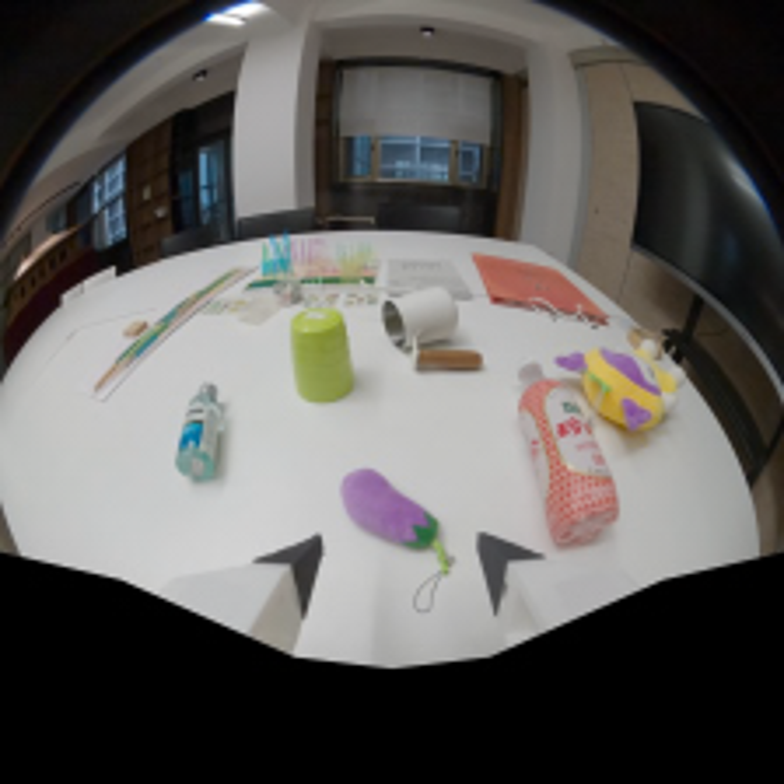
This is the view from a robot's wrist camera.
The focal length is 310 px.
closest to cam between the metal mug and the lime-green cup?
lime-green cup

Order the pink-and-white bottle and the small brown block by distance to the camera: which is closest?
pink-and-white bottle

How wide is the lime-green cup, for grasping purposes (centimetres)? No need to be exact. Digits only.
6

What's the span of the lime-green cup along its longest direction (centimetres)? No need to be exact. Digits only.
10

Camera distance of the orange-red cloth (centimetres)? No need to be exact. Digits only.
67

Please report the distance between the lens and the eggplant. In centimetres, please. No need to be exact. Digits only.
21

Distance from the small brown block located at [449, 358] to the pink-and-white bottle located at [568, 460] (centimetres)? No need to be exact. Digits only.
21

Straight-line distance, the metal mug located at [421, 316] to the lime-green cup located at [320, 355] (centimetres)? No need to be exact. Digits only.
15

